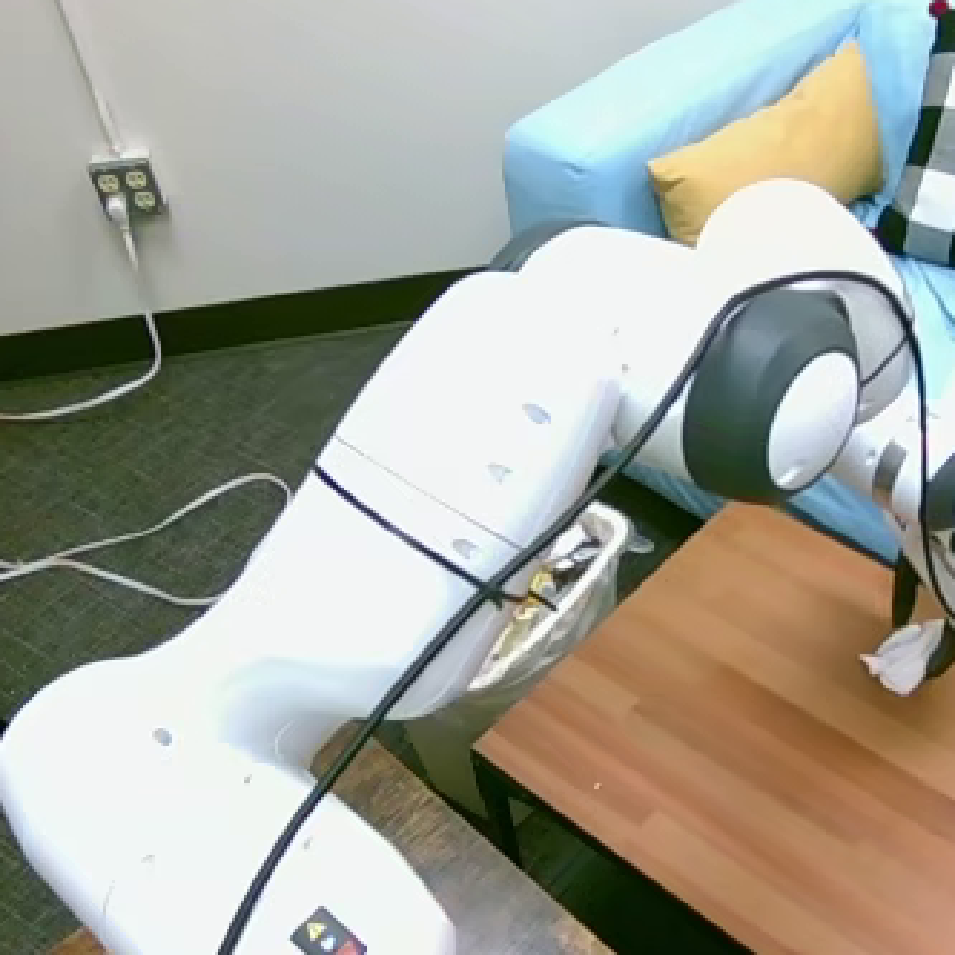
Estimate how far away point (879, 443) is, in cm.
88.0
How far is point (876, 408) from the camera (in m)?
0.675
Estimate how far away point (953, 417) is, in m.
0.868
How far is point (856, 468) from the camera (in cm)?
89.7
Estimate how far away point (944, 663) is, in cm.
106.9
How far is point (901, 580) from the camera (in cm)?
112.8
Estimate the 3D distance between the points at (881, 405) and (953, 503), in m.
0.213
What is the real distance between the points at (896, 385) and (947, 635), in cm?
43.7
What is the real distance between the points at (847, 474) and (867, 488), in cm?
2.1
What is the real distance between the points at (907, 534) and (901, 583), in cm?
6.5
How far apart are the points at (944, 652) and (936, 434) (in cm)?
27.3
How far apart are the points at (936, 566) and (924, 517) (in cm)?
17.7
